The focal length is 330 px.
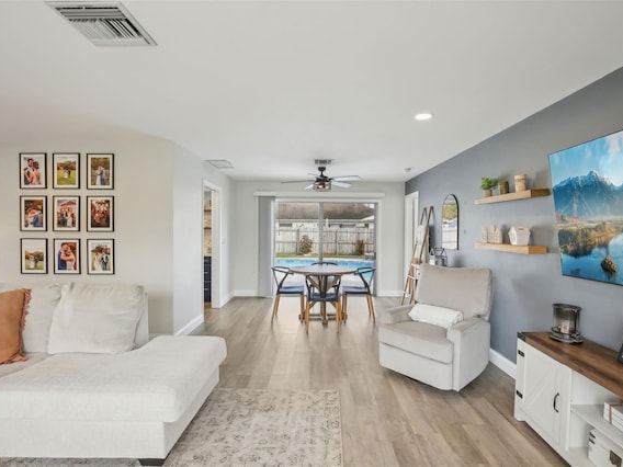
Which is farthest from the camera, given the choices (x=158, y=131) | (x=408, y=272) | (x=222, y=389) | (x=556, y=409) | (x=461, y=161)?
(x=408, y=272)

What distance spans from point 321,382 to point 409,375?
0.79 metres

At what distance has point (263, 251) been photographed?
6.81 m

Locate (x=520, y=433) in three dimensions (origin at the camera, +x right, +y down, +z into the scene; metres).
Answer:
(1.44, 1.38, 2.25)

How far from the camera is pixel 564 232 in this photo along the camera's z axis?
235 cm

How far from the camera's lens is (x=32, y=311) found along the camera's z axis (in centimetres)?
265

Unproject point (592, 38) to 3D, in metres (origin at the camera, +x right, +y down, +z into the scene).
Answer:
(1.48, -1.02, 1.70)

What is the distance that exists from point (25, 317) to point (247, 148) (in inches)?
104

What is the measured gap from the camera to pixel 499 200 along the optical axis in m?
3.13

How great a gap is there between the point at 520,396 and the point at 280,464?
176 cm

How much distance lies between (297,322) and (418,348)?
7.89ft

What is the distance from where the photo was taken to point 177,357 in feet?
7.75

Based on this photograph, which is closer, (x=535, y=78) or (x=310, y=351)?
(x=535, y=78)

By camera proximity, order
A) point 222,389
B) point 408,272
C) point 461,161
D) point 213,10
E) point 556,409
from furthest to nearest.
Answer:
point 408,272 → point 461,161 → point 222,389 → point 556,409 → point 213,10

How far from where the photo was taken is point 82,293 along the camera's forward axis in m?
2.75

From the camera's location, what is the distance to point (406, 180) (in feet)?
21.7

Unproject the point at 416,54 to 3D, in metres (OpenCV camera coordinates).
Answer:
(0.60, -1.02, 1.88)

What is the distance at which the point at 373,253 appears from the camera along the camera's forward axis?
703cm

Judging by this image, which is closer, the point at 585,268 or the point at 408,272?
the point at 585,268

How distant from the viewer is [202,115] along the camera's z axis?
9.82 feet

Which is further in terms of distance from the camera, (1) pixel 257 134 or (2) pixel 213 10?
(1) pixel 257 134

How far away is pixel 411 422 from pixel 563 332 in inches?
48.1

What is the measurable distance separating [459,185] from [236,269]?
449 centimetres
